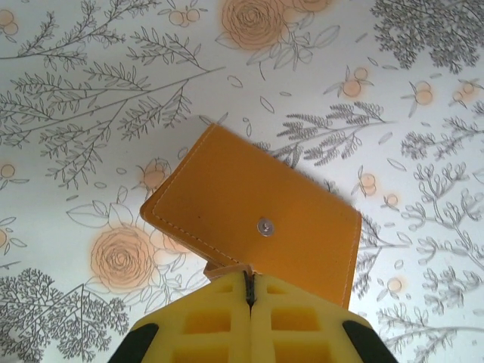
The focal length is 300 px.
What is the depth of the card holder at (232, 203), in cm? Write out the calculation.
Real size ≈ 10.3 cm
Edges: (172, 173), (351, 283)
Size in pixels = √((351 - 172)² + (283 - 173)²) = 210 px
Distance = focal length × real size / size in pixels = 300 × 10.3 / 210 = 14.7 cm
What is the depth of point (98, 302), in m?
0.182
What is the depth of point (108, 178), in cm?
18.2
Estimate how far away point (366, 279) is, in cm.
18.8
